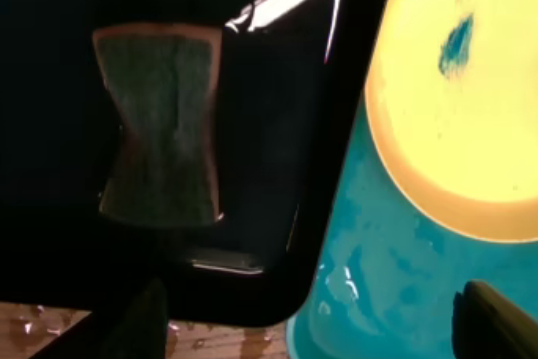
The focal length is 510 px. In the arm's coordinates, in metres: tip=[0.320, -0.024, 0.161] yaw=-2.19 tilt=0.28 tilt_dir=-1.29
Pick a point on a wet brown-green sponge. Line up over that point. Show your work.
Wet brown-green sponge: pixel (159, 59)
Going straight down, the gripper lands at: (253, 111)
Offset right in the image ≈ -0.040 m
Offset up in the image ≈ 0.029 m
Image right, in the arm's axes = (cos(yaw), sin(yaw)) = (cos(-2.19), sin(-2.19)) = (-0.580, -0.814)
Image up, in the arm's axes = (-sin(yaw), cos(yaw)) = (0.814, -0.580)
Move = offset right · image right + offset up · image up = -0.040 · (-0.580, -0.814) + 0.029 · (0.814, -0.580) = (0.047, 0.016) m
Goal = tip + move = (0.320, -0.024) + (0.047, 0.016) = (0.367, -0.008) m
Length of the move = √(0.047² + 0.016²) = 0.050 m
Already lined up (within 0.02 m)? 0.050 ≥ 0.02, so no
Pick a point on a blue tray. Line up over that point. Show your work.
Blue tray: pixel (368, 331)
Going straight down, the gripper lands at: (253, 111)
Offset right in the image ≈ 0.067 m
Offset up in the image ≈ -0.137 m
Image right, in the arm's axes = (cos(yaw), sin(yaw)) = (cos(-2.19), sin(-2.19)) = (-0.580, -0.814)
Image up, in the arm's axes = (-sin(yaw), cos(yaw)) = (0.814, -0.580)
Move = offset right · image right + offset up · image up = 0.067 · (-0.580, -0.814) + (-0.137) · (0.814, -0.580) = (-0.150, 0.025) m
Goal = tip + move = (0.320, -0.024) + (-0.150, 0.025) = (0.170, 0.001) m
Length of the move = √((-0.150)² + 0.025²) = 0.152 m
Already lined up (within 0.02 m)? 0.152 ≥ 0.02, so no
